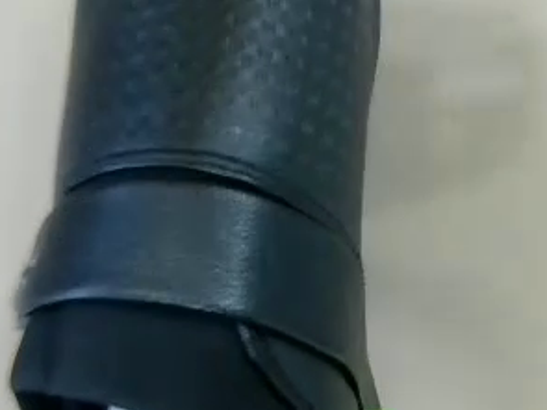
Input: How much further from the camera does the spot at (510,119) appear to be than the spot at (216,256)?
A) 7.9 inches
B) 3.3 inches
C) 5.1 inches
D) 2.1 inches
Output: C) 5.1 inches
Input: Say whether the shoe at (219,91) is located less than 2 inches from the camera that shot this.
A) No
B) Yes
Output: A) No
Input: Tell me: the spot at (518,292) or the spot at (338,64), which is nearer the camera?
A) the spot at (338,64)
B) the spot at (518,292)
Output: A) the spot at (338,64)
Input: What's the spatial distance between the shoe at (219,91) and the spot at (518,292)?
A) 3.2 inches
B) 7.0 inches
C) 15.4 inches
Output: B) 7.0 inches
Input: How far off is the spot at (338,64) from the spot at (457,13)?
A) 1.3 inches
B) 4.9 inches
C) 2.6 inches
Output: B) 4.9 inches
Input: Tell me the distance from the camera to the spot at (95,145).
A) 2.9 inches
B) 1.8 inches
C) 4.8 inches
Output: C) 4.8 inches
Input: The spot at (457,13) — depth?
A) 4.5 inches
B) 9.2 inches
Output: B) 9.2 inches
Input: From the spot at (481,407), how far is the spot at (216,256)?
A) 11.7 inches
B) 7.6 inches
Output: B) 7.6 inches
